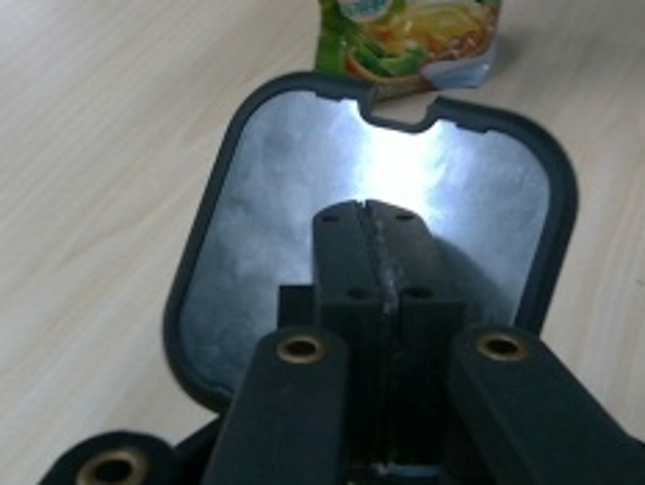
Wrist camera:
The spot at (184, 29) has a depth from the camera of 37.5 centimetres.
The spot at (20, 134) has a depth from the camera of 33.4 centimetres.
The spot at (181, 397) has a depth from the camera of 22.7 centimetres.
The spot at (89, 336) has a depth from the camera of 24.8 centimetres.
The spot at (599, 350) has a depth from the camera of 21.7 centimetres.
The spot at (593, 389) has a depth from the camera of 20.9 centimetres.
